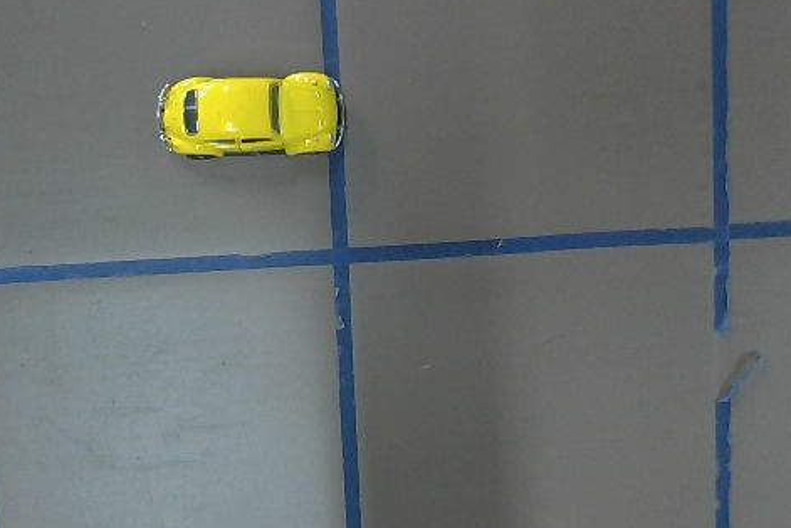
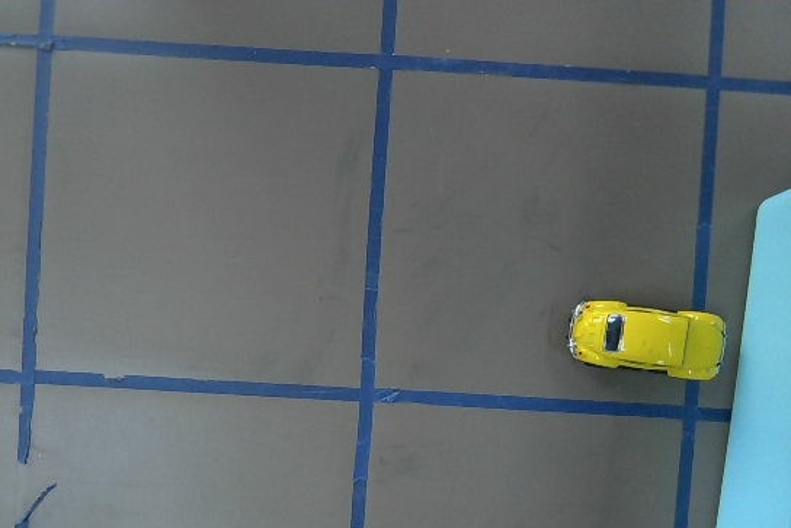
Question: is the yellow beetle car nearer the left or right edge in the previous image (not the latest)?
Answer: Left

